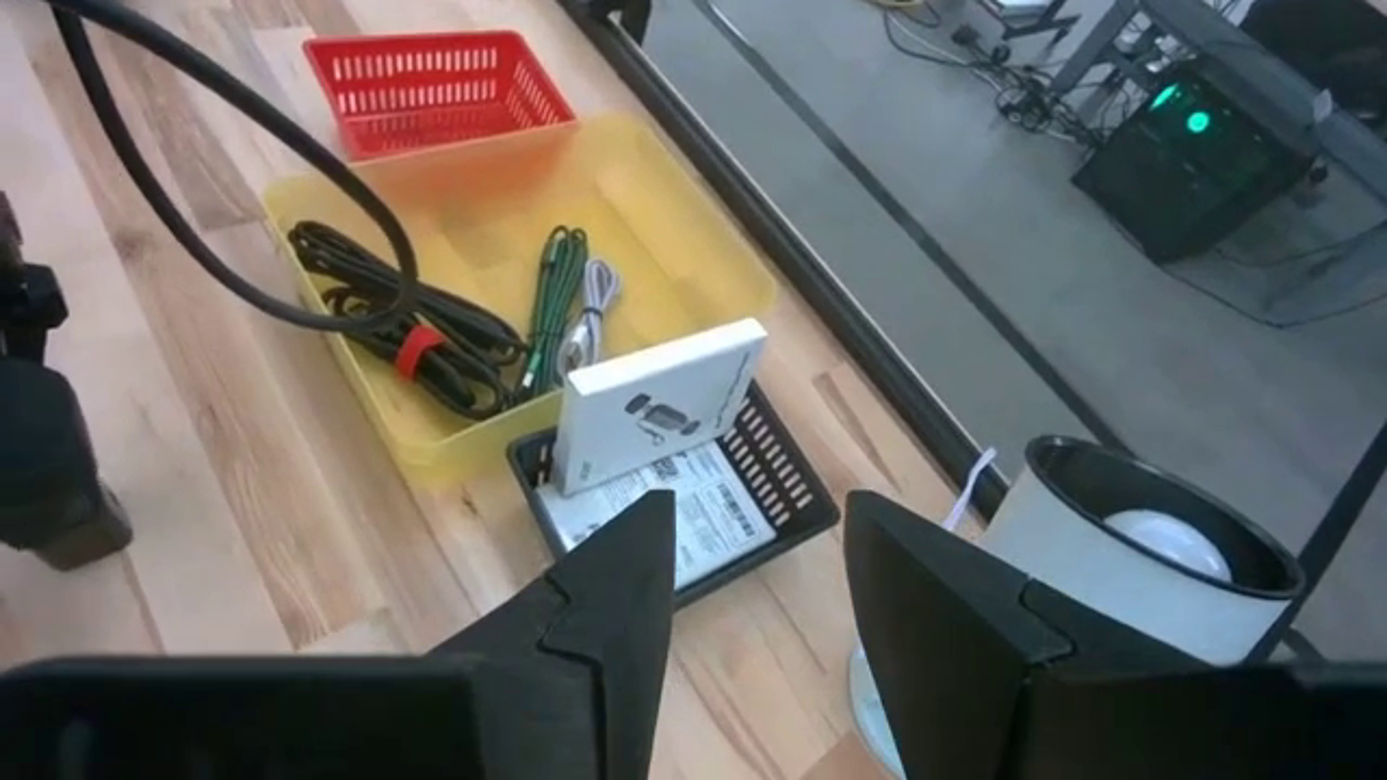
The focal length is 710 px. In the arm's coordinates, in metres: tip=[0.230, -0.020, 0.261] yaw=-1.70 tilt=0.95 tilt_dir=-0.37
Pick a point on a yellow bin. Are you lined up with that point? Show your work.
Yellow bin: pixel (480, 196)
Going straight down, the gripper lands at: (533, 722)
Gap right in the picture ≈ -0.078 m
Gap up in the picture ≈ 0.330 m
Picture right, in the arm's axes = (cos(yaw), sin(yaw)) = (cos(-1.70), sin(-1.70)) = (-0.129, -0.992)
Picture up, in the arm's axes = (-sin(yaw), cos(yaw)) = (0.992, -0.129)
Move = gap right × picture right + gap up × picture up = -0.078 × (-0.129, -0.992) + 0.330 × (0.992, -0.129) = (0.337, 0.035) m
Goal = tip + move = (0.230, -0.020) + (0.337, 0.035) = (0.567, 0.015) m
Distance to move = √(0.337² + 0.035²) = 0.339 m
Lined up (within 0.02 m)? 0.339 ≥ 0.02, so no
